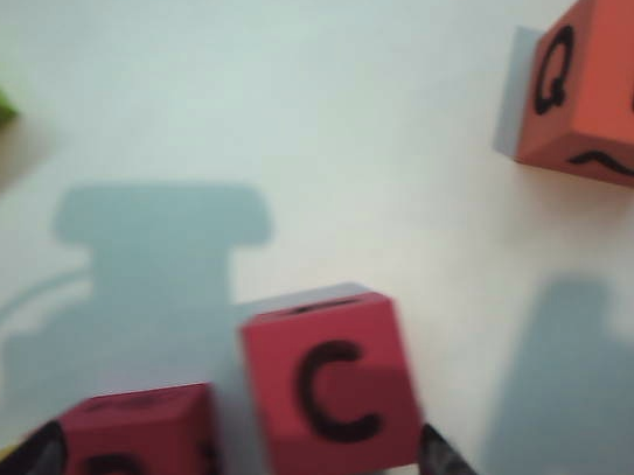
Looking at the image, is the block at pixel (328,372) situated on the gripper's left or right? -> right
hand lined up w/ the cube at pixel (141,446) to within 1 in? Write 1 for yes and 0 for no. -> 0
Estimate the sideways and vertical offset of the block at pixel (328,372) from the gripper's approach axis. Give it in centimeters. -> right 2.1, down 4.0
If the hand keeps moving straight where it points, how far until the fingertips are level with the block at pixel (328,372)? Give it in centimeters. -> 5.9
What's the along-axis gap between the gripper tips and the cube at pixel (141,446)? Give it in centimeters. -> 5.0
